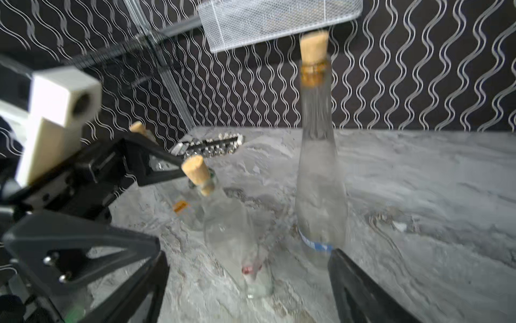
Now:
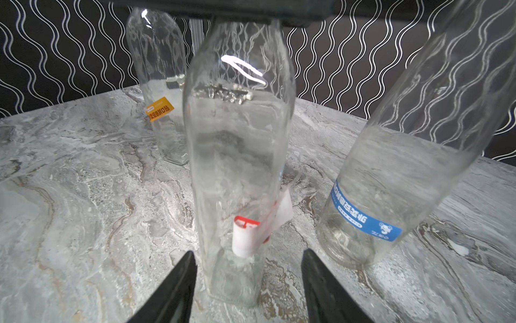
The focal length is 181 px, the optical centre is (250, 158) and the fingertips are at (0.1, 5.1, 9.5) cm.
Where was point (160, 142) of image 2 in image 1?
[184, 218]
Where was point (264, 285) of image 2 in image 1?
[276, 298]
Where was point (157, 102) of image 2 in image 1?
[177, 203]
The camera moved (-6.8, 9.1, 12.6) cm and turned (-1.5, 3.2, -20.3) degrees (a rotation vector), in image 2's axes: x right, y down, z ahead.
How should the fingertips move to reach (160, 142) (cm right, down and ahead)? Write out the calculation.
In image 1: (184, 218)
Lens distortion: small, but non-square pixels can throw off triangulation
Estimated depth ≈ 30.1 cm
Right of the camera ≈ -15.0 cm
Down from the camera ≈ -2.5 cm
From the fingertips = (right, down, depth) − fingertips = (-15.0, -2.5, 30.1) − (0.1, 5.1, 9.5) = (-15.1, -7.6, 20.6) cm
Is that point where the fingertips would close? no
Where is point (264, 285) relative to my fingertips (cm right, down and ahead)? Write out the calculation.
In image 1: (276, 298)
Lens distortion: small, but non-square pixels can throw off triangulation
Estimated depth ≈ 19.4 cm
Right of the camera ≈ 1.6 cm
Down from the camera ≈ 12.8 cm
From the fingertips = (right, down, depth) − fingertips = (1.6, 12.8, 19.4) − (0.1, 5.1, 9.5) = (1.5, 7.7, 9.9) cm
Is that point where the fingertips would close? no
